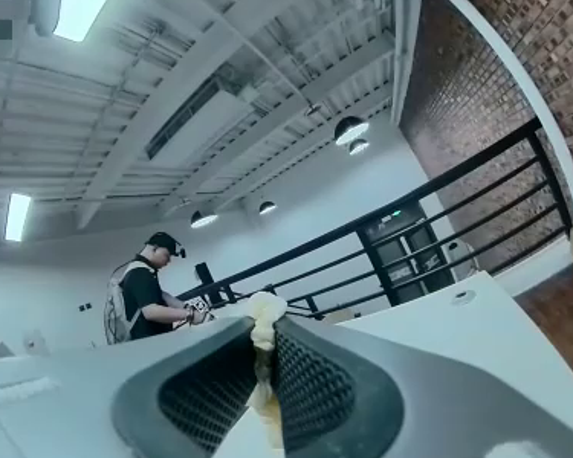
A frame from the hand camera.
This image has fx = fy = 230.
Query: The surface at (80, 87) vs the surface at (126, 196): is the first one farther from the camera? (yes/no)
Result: no
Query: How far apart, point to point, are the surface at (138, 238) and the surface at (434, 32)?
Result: 5.09 metres
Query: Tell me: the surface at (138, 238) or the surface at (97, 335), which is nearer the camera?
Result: the surface at (97, 335)
